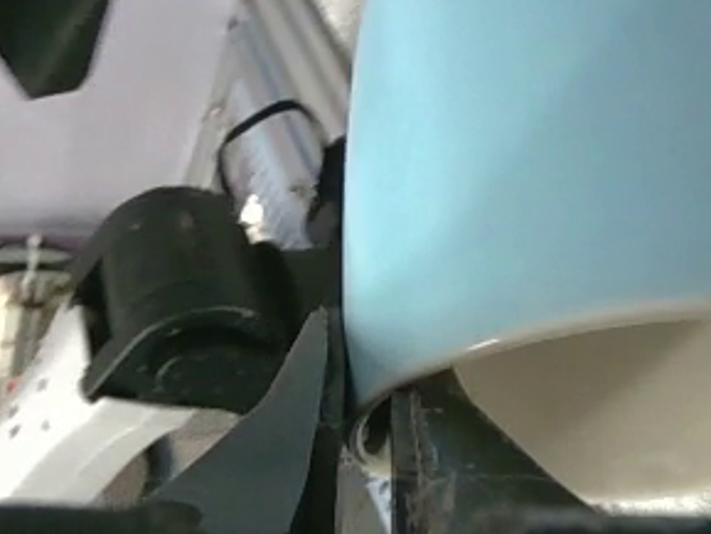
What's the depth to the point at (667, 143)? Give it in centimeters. 10.6 cm.
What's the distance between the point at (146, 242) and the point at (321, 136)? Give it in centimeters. 17.2 cm.
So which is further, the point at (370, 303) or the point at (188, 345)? The point at (188, 345).
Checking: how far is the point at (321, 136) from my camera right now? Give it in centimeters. 53.7 cm.
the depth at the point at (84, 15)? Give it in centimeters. 24.9 cm.
